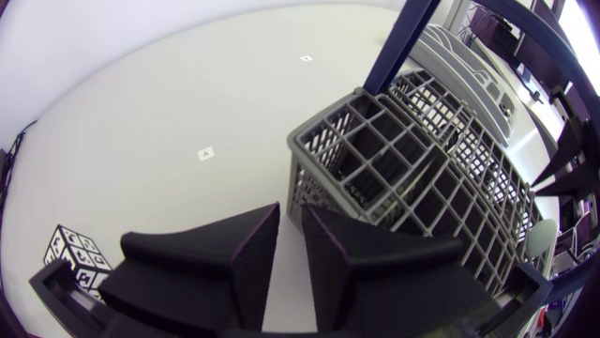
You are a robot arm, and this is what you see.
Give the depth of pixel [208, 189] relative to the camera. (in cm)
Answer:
That's 20.6 cm.
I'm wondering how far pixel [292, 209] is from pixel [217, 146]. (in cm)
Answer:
Approximately 11.6 cm.
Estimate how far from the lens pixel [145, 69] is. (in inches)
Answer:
12.4 in.
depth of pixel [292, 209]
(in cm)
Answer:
I'd estimate 17.9 cm.
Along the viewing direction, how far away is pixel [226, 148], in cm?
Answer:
Its depth is about 23.4 cm.
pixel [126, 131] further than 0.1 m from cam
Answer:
Yep
